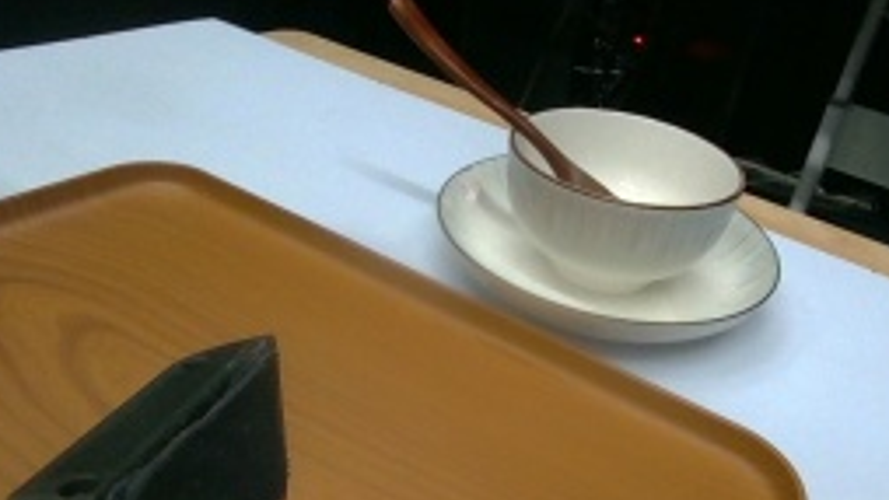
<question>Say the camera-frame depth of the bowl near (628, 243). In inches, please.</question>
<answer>13.1 inches</answer>
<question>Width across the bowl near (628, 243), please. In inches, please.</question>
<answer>4.0 inches</answer>
